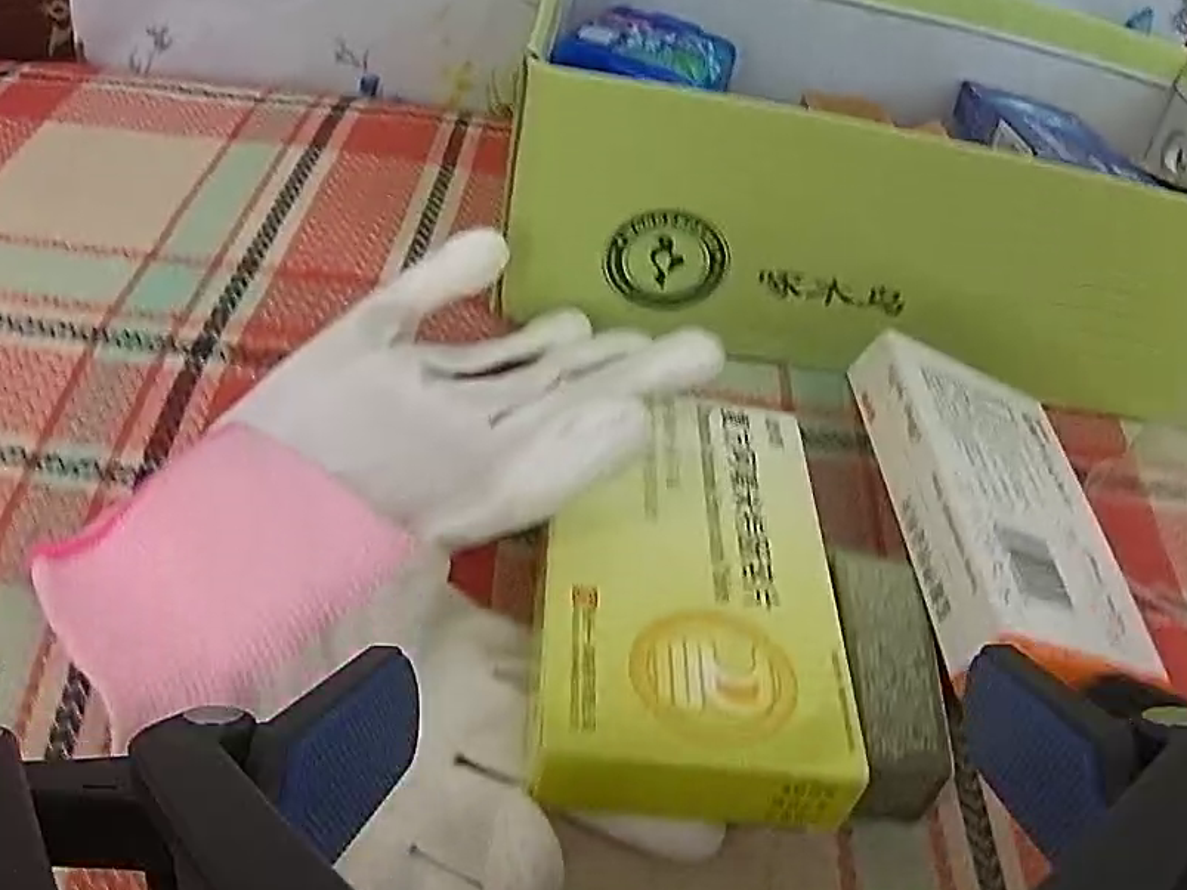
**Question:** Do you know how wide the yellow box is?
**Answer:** 0.069m

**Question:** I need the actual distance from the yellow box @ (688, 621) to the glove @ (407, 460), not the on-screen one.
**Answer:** 0.079m

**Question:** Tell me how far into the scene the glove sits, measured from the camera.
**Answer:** 0.258m

